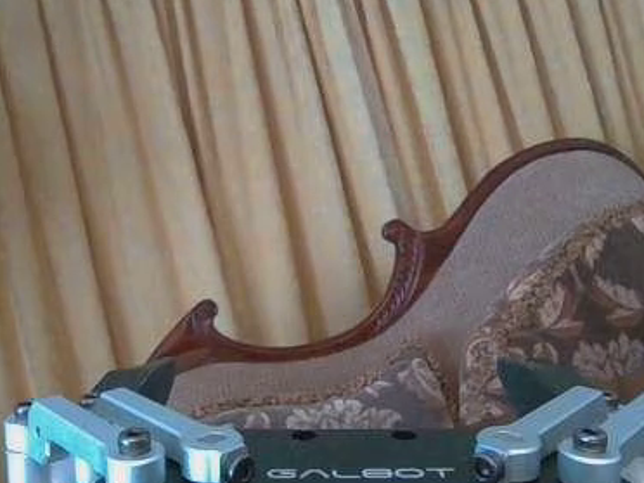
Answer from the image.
Query: How far is the point at x=232, y=307 from me, looking through this camera? Report lengths in m.
Result: 2.28 meters
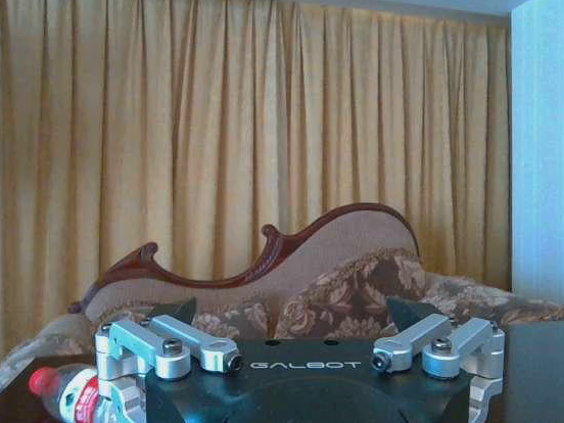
Query: How far is the point at x=79, y=119 from me, looking through this camera? Report lengths in m.
Result: 2.20 meters
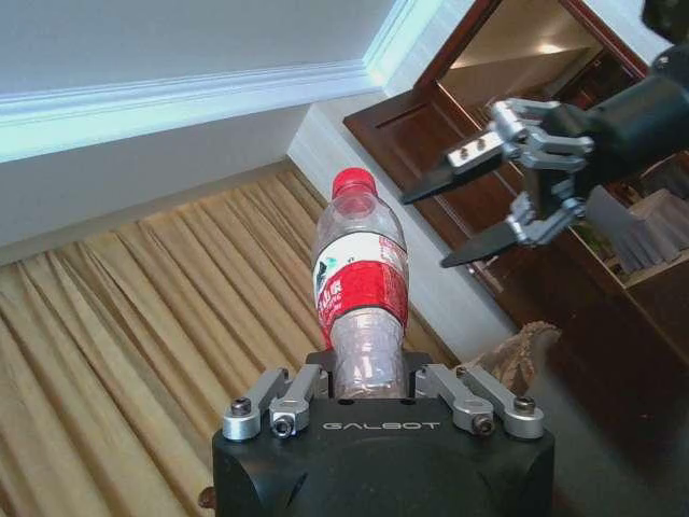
Query: How far is the point at x=111, y=498 from me, looking through this camera? Report lengths in m.
Result: 1.73 meters
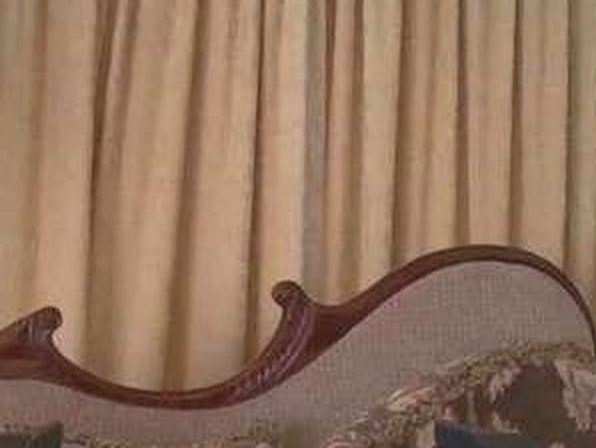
Query: How far is the point at x=473, y=323 from me, looking through this camera? Report lengths in m.
Result: 1.88 meters
